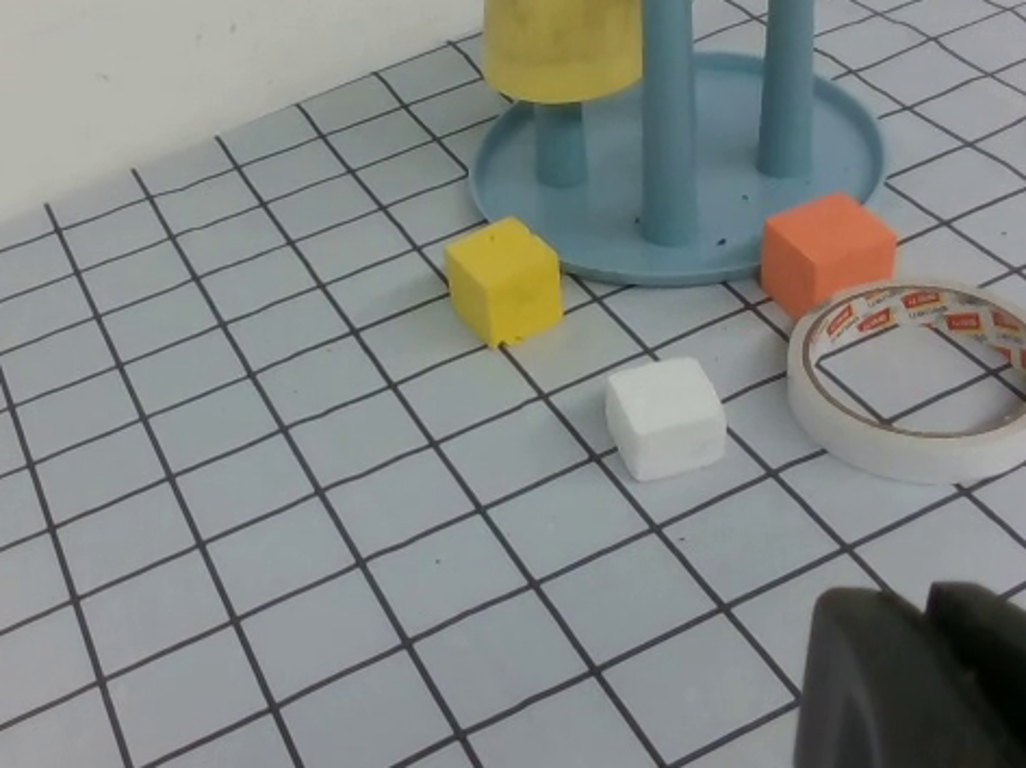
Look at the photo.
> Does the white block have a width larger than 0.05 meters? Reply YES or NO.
NO
